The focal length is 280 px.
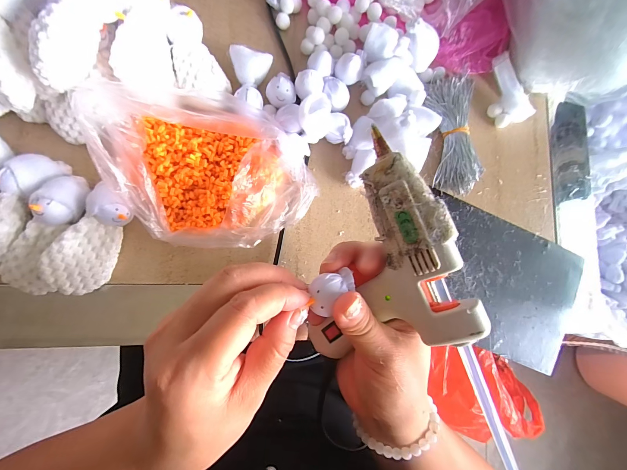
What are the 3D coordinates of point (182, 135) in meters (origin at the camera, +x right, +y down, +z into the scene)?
(-0.109, -0.083, 0.233)

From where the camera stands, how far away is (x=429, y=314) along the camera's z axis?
0.504 feet

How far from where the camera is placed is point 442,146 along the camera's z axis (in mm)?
279

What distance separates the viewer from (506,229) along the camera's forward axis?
284mm

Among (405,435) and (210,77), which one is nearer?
(405,435)

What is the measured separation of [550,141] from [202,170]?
36.0cm

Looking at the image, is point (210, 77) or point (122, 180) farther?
point (210, 77)

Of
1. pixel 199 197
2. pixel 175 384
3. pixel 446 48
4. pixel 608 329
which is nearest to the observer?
pixel 175 384

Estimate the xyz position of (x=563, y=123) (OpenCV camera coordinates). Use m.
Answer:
(0.275, -0.123, 0.307)

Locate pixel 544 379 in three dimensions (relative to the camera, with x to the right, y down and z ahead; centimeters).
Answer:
(84.7, 52.9, 102.5)

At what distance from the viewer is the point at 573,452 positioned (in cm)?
105.5

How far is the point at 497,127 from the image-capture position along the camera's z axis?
291mm

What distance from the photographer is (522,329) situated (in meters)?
0.28

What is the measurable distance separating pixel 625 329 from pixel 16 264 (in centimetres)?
73.1

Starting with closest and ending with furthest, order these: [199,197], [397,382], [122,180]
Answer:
[397,382] → [122,180] → [199,197]

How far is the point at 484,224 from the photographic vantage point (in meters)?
0.28

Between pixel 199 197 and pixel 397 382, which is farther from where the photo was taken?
pixel 199 197

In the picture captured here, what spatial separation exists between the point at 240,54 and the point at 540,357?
403 mm

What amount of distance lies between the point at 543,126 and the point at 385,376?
32.0 centimetres

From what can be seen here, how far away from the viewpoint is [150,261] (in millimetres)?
237

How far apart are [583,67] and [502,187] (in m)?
0.11

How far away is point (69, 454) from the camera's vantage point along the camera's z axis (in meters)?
0.17

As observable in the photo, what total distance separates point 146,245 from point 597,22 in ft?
1.31
